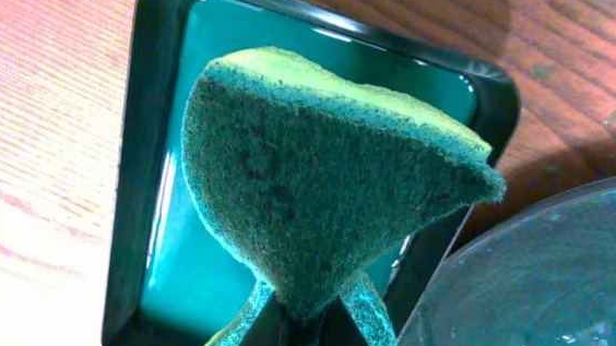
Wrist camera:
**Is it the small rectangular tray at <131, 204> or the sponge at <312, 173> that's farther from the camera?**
The small rectangular tray.

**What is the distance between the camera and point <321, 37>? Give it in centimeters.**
20.1 centimeters.

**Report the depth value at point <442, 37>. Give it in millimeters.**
196 millimeters.

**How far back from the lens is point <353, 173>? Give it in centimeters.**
7.6 centimeters.

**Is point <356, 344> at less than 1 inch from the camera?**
No.

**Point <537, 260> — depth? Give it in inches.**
9.0 inches.

